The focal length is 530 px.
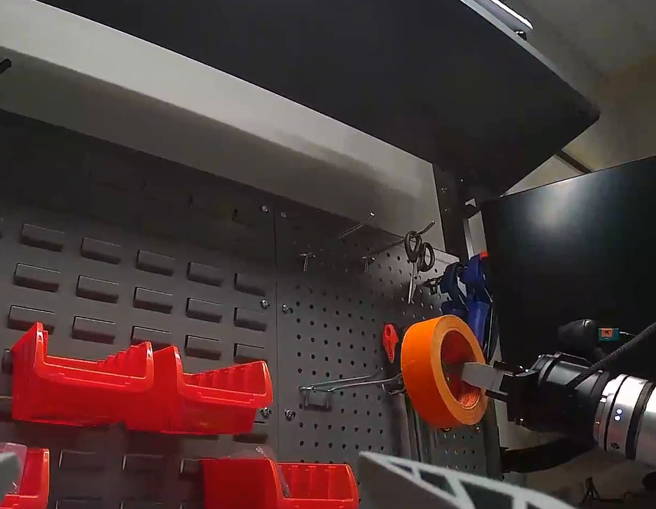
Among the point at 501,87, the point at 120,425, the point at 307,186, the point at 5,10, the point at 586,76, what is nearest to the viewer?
the point at 120,425

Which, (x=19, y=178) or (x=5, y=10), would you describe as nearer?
(x=19, y=178)

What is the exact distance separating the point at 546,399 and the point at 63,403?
0.450m

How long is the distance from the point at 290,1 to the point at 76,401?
58.5 cm

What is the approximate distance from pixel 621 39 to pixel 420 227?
1.980 metres

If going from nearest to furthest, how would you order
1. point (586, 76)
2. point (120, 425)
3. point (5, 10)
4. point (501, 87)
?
1. point (120, 425)
2. point (5, 10)
3. point (501, 87)
4. point (586, 76)

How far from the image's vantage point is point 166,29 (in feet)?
2.410

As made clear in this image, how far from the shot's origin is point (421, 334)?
587 mm

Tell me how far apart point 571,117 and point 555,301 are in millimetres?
354

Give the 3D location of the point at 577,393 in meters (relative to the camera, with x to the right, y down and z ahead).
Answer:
(0.238, 0.127, 0.522)

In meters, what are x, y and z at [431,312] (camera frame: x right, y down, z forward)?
(0.187, 0.102, 0.987)

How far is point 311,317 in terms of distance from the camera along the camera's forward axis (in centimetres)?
79.6

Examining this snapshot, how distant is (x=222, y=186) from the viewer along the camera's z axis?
30.40 inches

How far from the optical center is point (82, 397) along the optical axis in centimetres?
39.3

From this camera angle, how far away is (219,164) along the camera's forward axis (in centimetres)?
92.8

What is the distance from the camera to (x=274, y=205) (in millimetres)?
826

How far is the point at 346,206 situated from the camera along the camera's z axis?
3.642 ft

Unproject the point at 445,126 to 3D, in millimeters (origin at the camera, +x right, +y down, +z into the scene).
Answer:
(210, -225, 1002)

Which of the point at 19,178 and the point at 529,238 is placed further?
the point at 529,238

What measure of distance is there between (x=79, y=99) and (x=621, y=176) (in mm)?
822

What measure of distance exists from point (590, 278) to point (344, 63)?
47.6 cm

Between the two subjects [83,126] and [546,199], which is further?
[546,199]

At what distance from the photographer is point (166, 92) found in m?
0.907
